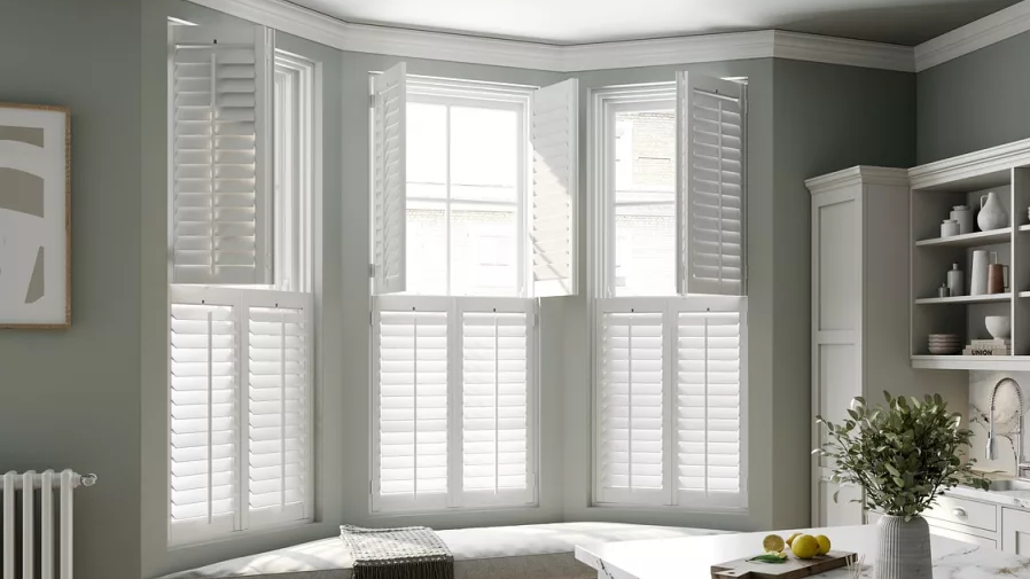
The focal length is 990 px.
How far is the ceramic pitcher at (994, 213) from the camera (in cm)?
406.6
